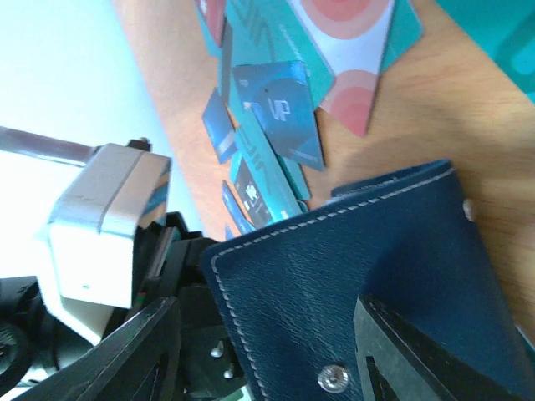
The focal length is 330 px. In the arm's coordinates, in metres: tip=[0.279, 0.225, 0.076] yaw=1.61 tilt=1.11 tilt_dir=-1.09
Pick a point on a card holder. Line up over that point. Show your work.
Card holder: at (394, 238)
Where the gripper would land: (431, 227)
Error right in the image: about 0.005 m (measured in the arm's xy plane; from this camera angle, the point appears left of the landing spot)
Error up in the image: about 0.020 m (measured in the arm's xy plane; from this camera angle, the point appears below the landing spot)
Image right, in the arm's axes = (cos(yaw), sin(yaw)) = (cos(1.61), sin(1.61)) = (-0.039, 0.999)
Image up, in the arm's axes = (-sin(yaw), cos(yaw)) = (-0.999, -0.039)
Move = error right * image right + error up * image up = 0.005 * (-0.039, 0.999) + 0.020 * (-0.999, -0.039) = (-0.020, 0.004) m
New position = tip + move = (0.279, 0.225) + (-0.020, 0.004) = (0.259, 0.229) m
Distance to move = sqrt((-0.020)^2 + 0.004^2) = 0.02040 m
Lined up already (within 0.02 m)? 0.02040 >= 0.02, so no
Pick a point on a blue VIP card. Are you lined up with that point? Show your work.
Blue VIP card: at (273, 88)
Where the gripper would land: (431, 227)
Error right in the image: about -0.105 m
Error up in the image: about 0.002 m
Image right, in the arm's axes = (cos(yaw), sin(yaw)) = (cos(1.61), sin(1.61)) = (-0.039, 0.999)
Image up, in the arm's axes = (-sin(yaw), cos(yaw)) = (-0.999, -0.039)
Move = error right * image right + error up * image up = -0.105 * (-0.039, 0.999) + 0.002 * (-0.999, -0.039) = (0.002, -0.105) m
New position = tip + move = (0.279, 0.225) + (0.002, -0.105) = (0.281, 0.120) m
Distance to move = sqrt(0.002^2 + (-0.105)^2) = 0.105 m
Lined up (within 0.02 m)? 0.105 >= 0.02, so no
